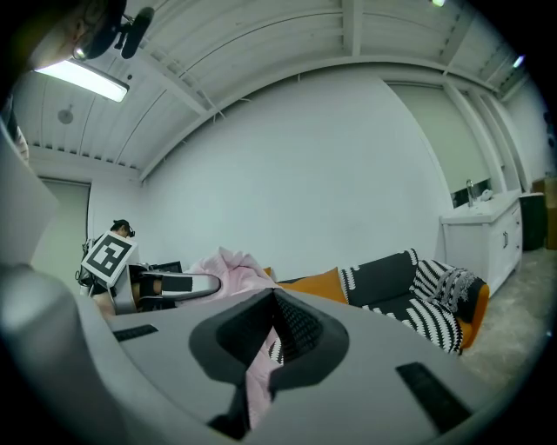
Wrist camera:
### Figure out whether pixel (x=184, y=275) or the cloth at (x=231, y=265) is nearer the camera.
pixel (x=184, y=275)

### Let me know the depth of pixel (x=195, y=250).
around 1.41 metres

### What's the as-the-crow-flies distance from pixel (x=163, y=181) to the cloth at (x=231, y=265)?
around 2.37 metres

### From the viewpoint of this shot, is pixel (x=191, y=112) under 0.7 metres away?
no

### Compute the depth of pixel (x=300, y=181) in camera coordinates.
around 1.11 metres

### depth of pixel (x=163, y=181)
around 1.62 metres

### Next: pixel (x=228, y=210) or pixel (x=178, y=176), which is closer to the camera?
pixel (x=228, y=210)

### Estimate the real-world distance between pixel (x=195, y=250) and pixel (x=300, y=181).
around 1.42 metres

